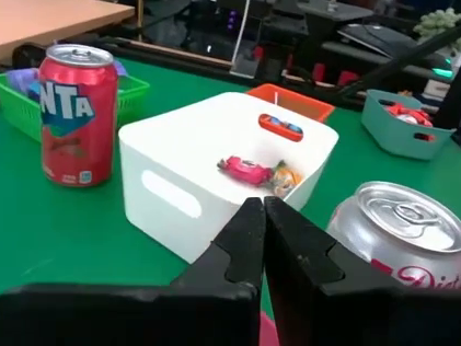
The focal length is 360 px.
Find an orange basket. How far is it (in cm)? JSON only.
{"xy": [295, 101], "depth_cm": 54.9}
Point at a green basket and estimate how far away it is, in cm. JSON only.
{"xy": [400, 136], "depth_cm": 53.3}
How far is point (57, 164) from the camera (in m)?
0.33
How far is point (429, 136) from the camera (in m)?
0.53
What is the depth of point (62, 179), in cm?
33.1
